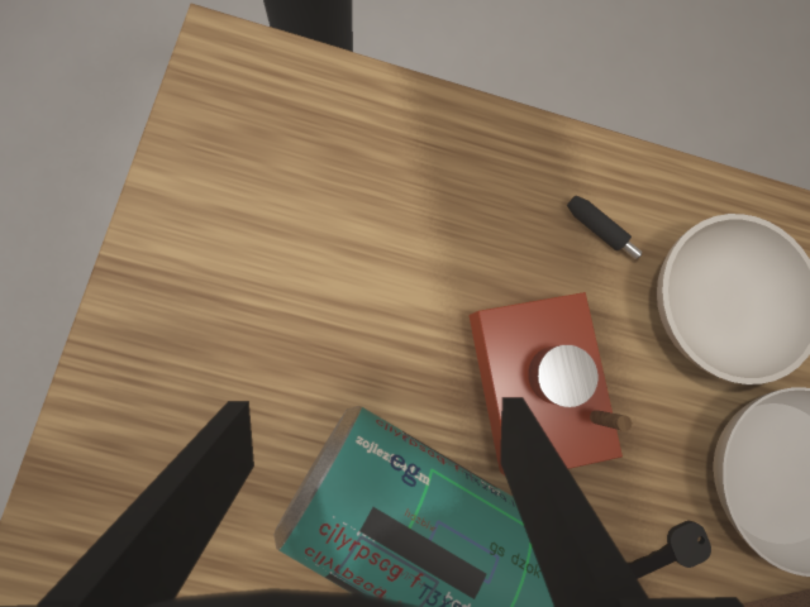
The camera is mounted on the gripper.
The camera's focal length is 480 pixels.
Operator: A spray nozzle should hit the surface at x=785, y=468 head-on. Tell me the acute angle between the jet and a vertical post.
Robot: 0 deg
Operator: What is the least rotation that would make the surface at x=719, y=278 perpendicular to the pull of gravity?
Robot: 0 deg
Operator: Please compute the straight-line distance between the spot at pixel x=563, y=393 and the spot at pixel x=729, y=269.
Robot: 0.13 meters
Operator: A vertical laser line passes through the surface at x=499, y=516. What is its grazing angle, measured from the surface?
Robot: 40 deg
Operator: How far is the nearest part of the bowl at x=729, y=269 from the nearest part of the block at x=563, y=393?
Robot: 0.04 meters
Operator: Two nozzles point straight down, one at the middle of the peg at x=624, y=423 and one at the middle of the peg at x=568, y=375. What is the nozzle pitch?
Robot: 0.03 meters
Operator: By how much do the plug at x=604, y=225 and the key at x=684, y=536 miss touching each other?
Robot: 0.14 meters
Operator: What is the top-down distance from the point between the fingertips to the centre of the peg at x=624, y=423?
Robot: 0.11 meters
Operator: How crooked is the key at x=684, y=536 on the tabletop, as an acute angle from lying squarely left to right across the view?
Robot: 20 deg
